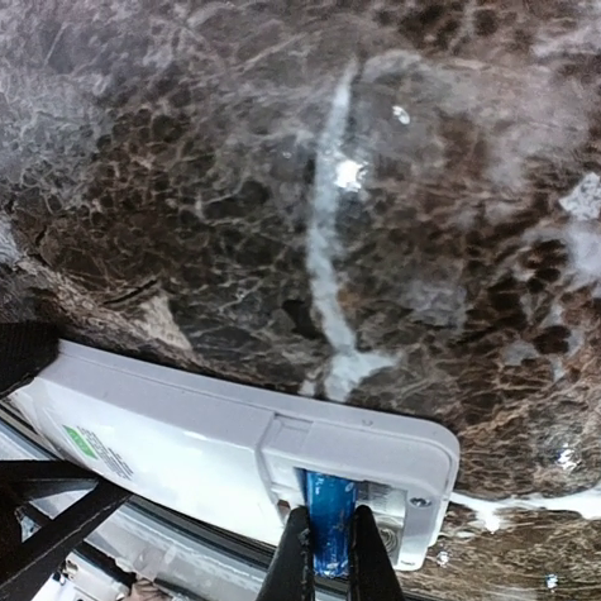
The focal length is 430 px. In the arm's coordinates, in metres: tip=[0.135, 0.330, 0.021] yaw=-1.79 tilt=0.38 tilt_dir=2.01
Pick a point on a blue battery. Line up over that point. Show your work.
Blue battery: at (332, 511)
Where the gripper would land: (330, 524)
Offset right in the image ≈ 0.002 m
Offset up in the image ≈ 0.016 m
Image right, in the arm's axes = (cos(yaw), sin(yaw)) = (cos(-1.79), sin(-1.79)) = (-0.217, -0.976)
Image up, in the arm's axes = (-sin(yaw), cos(yaw)) = (0.976, -0.217)
Move = offset right × image right + offset up × image up = 0.002 × (-0.217, -0.976) + 0.016 × (0.976, -0.217) = (0.015, -0.005) m
Goal = tip + move = (0.135, 0.330) + (0.015, -0.005) = (0.150, 0.325) m
Distance to move = √(0.015² + (-0.005)²) = 0.016 m
Already lined up (within 0.02 m)? 0.016 < 0.02, so yes
